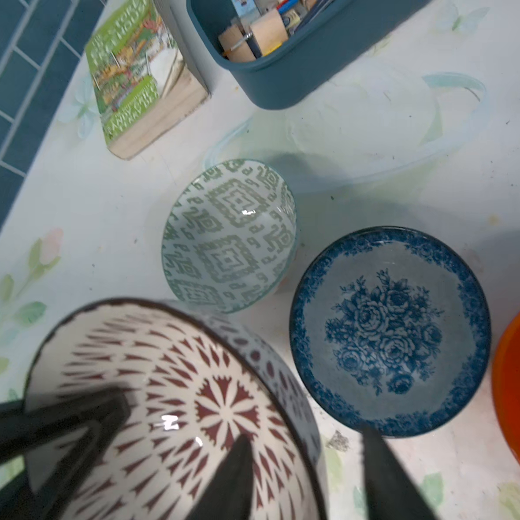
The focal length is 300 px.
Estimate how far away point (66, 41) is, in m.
0.47
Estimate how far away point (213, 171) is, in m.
0.24
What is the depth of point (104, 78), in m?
0.37
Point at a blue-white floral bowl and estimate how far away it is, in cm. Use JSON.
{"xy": [389, 309], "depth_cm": 22.2}
